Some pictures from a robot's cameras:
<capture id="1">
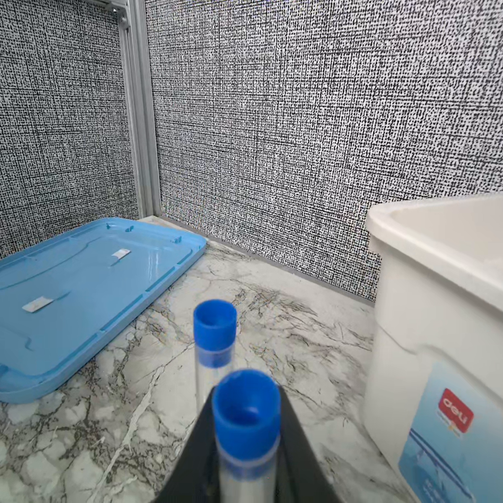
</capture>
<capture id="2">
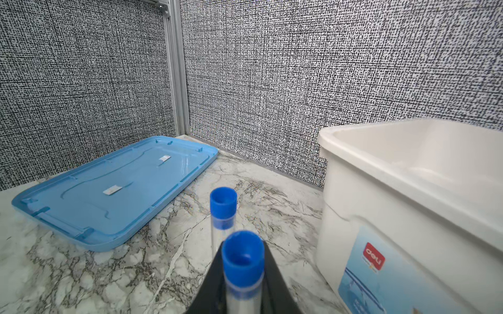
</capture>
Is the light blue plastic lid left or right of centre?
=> Left.
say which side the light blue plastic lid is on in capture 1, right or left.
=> Left.
